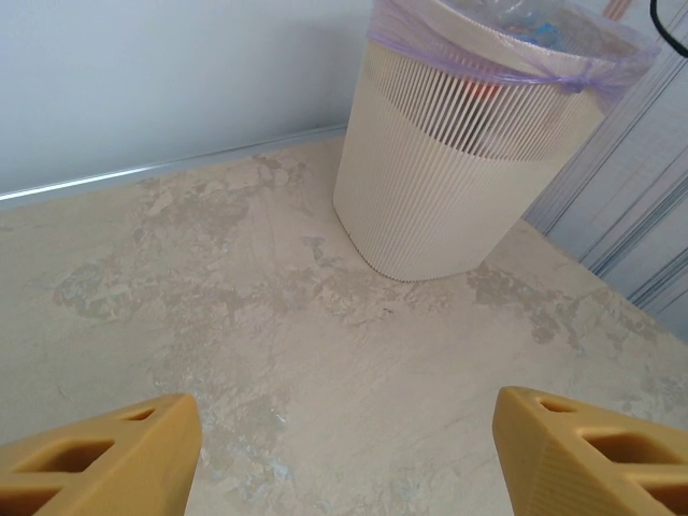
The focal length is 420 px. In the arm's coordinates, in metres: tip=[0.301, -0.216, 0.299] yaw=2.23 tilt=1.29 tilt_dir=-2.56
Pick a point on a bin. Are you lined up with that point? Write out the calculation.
Bin: pixel (471, 113)
Where the gripper would land, going straight down: below the picture
Gap right in the picture ≈ 0.123 m
Gap up in the picture ≈ 0.303 m
Picture right, in the arm's axes = (cos(yaw), sin(yaw)) = (cos(2.23), sin(2.23)) = (-0.612, 0.790)
Picture up, in the arm's axes = (-sin(yaw), cos(yaw)) = (-0.790, -0.612)
Move = gap right × picture right + gap up × picture up = 0.123 × (-0.612, 0.790) + 0.303 × (-0.790, -0.612) = (-0.315, -0.088) m
Target = tip + move = (0.301, -0.216) + (-0.315, -0.088) = (-0.014, -0.304) m
Distance to move = √((-0.315)² + (-0.088)²) = 0.327 m
Lined up (within 0.02 m)? 0.327 ≥ 0.02, so no
